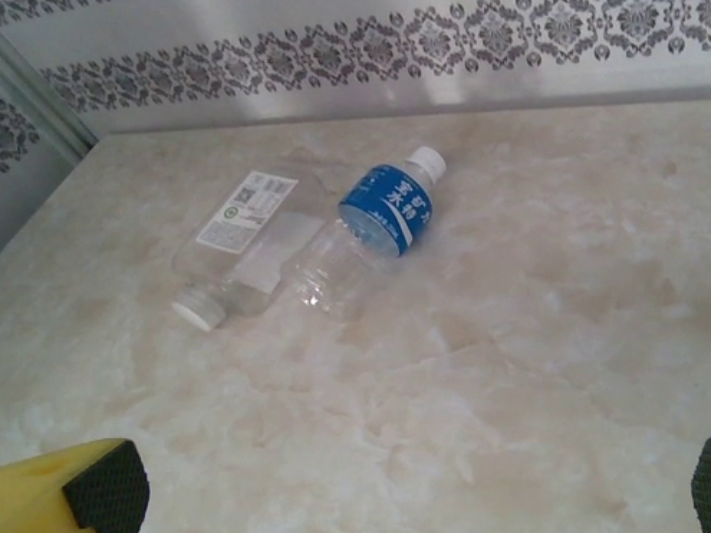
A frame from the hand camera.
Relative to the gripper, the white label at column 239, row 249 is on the left.
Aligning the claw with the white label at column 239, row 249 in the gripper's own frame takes 5.7 in to the left and 4.8 in down.
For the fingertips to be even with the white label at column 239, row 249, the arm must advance 13.5 in.
